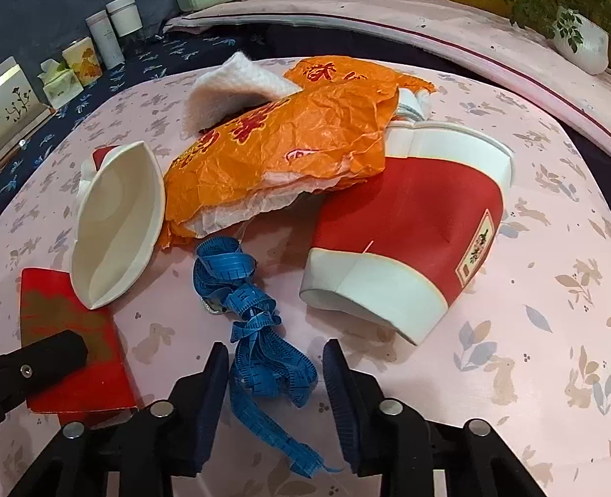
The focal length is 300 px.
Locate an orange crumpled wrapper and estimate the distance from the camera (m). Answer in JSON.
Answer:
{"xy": [285, 148], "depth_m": 0.111}

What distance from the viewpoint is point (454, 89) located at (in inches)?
10.55

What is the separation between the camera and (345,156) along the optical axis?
0.106 meters

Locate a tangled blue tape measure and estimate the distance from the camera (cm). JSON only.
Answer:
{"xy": [251, 310], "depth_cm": 11.5}

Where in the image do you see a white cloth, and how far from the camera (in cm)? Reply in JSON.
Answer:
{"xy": [236, 89], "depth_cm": 14.3}

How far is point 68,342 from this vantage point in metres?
0.097

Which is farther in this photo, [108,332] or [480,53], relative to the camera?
[480,53]

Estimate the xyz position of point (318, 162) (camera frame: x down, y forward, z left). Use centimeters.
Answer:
(-3.1, 10.7, -0.5)

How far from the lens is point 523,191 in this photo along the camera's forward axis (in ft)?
0.571

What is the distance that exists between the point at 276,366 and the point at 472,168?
10.5 centimetres

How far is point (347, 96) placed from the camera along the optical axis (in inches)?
4.37

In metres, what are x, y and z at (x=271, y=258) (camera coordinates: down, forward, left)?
(0.005, 0.154, 0.017)

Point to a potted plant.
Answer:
[579,40]

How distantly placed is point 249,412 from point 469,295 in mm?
113

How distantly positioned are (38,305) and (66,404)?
0.051 metres

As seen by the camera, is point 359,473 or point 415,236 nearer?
point 359,473

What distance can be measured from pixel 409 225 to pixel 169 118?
270 mm

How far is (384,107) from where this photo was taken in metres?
0.116

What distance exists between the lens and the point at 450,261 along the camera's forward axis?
91 mm

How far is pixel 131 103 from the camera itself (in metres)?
0.341

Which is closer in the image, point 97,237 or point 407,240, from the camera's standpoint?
point 407,240
